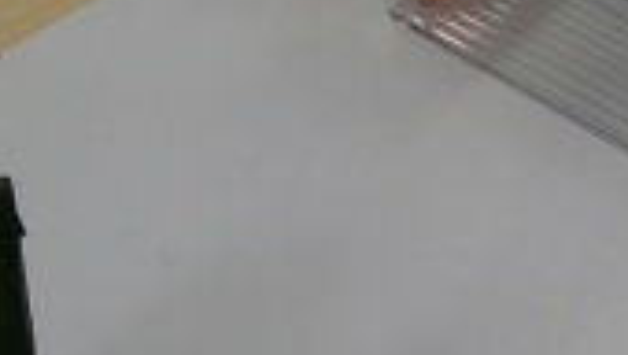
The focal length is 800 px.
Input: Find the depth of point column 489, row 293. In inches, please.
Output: Depth: 12.4 inches.
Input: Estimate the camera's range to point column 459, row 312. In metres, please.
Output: Depth: 0.309 metres.
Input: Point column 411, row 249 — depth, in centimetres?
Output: About 32.8 centimetres from the camera.
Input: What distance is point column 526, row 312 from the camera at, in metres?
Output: 0.310 metres, roughly.
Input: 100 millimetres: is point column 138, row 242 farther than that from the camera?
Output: Yep
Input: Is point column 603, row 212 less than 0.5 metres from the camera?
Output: Yep
